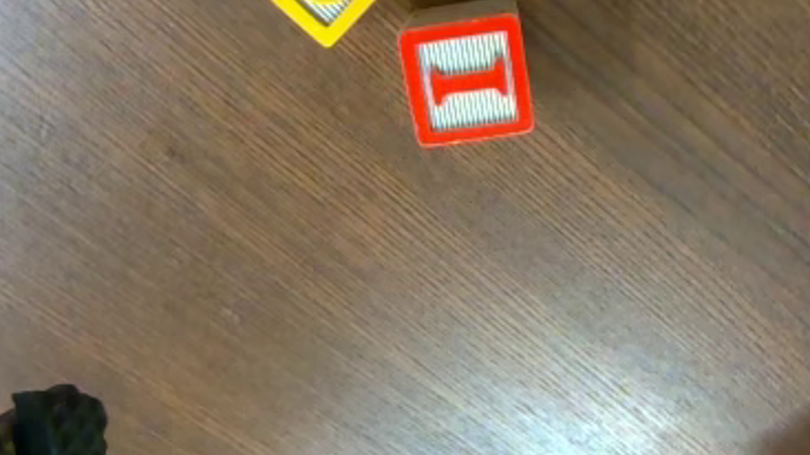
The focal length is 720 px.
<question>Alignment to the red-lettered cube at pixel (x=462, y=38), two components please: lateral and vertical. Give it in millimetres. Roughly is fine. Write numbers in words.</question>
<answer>Two millimetres to the right and twenty-five millimetres up.</answer>
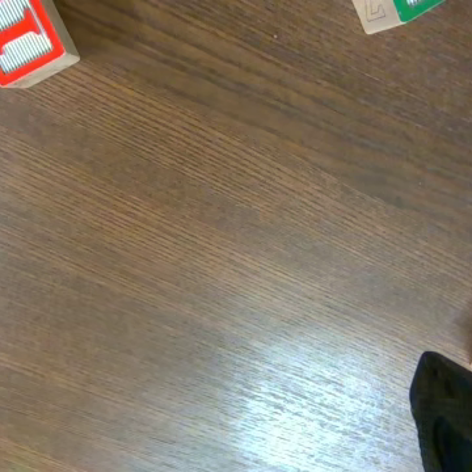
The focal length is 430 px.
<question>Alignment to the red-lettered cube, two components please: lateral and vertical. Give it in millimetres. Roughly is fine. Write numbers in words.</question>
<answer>Fifty-nine millimetres to the left and seventy-three millimetres up.</answer>
